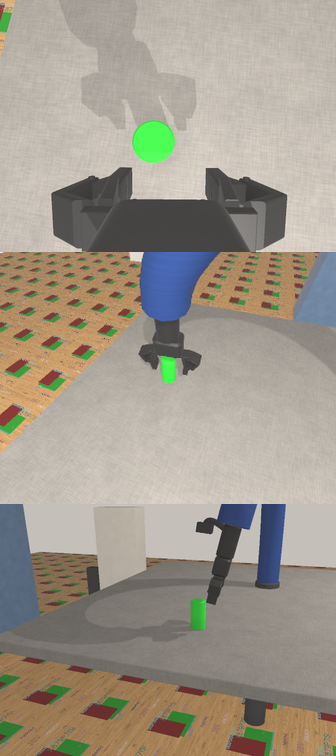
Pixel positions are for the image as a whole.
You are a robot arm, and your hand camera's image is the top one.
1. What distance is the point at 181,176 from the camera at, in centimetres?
23 cm
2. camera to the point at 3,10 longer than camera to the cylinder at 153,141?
yes
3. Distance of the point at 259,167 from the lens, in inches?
9 in
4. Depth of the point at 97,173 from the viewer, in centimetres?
23 cm
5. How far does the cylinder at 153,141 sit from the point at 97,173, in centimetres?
12 cm
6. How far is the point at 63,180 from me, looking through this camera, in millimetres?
232 mm
